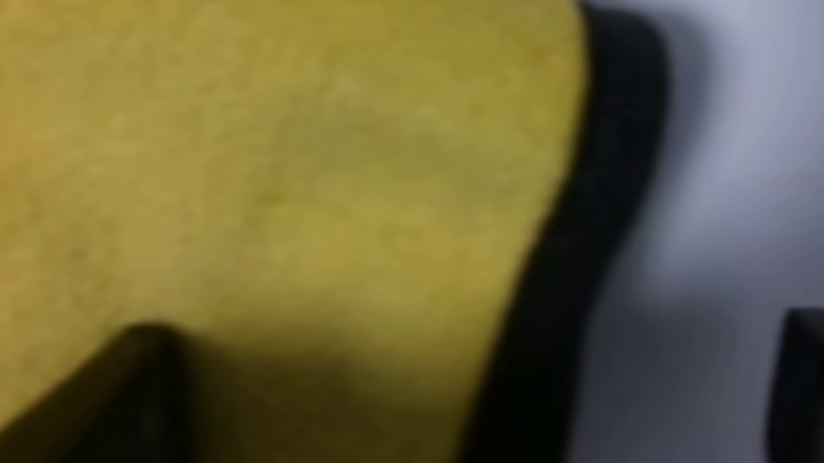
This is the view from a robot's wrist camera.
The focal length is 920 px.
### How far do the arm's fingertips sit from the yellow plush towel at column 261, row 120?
47 millimetres

